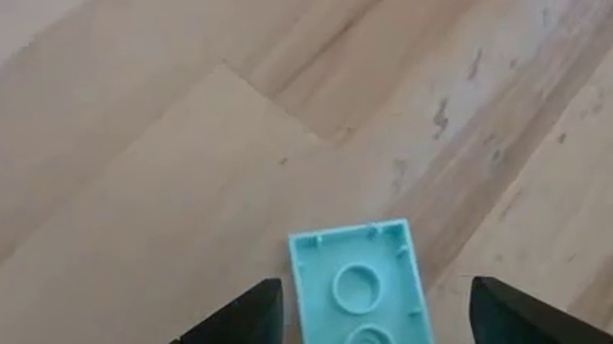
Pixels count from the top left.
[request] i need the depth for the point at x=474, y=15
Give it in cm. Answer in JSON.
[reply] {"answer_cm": 16.9}
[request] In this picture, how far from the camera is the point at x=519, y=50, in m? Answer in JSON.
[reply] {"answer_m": 0.165}
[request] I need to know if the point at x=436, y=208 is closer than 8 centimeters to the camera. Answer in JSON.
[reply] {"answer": false}
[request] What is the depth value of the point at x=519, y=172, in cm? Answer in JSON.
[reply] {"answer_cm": 14.8}
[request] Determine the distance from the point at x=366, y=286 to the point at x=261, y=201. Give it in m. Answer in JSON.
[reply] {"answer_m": 0.040}
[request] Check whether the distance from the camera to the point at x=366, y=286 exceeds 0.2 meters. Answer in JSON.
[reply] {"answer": false}
